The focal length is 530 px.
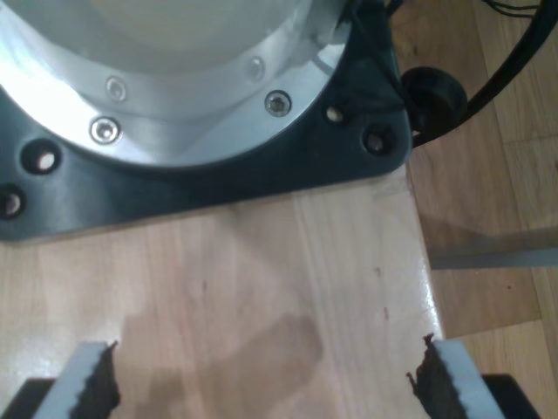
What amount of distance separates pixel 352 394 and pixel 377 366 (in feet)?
0.041

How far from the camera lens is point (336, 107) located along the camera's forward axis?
0.600ft

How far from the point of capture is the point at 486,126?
96.8cm

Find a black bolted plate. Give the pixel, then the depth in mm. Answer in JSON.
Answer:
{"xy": [219, 175], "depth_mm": 174}

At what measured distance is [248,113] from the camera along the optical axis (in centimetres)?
16.7

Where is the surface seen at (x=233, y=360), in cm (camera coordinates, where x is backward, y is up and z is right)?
(-17.3, -4.8, -1.5)

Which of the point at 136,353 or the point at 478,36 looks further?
the point at 478,36

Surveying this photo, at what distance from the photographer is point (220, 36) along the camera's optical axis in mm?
129

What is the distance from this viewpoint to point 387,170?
181 mm

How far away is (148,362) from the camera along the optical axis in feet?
0.558

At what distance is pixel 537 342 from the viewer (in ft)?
3.023

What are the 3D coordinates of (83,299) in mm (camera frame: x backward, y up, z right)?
(-170, -27, -62)

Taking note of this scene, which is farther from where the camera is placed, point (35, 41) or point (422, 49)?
point (422, 49)

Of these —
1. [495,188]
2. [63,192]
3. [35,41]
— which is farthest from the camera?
[495,188]

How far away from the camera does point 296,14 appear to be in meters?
0.143

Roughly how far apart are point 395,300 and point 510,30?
1007 mm

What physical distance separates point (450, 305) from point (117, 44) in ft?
2.879

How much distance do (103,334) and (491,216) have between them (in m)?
0.892
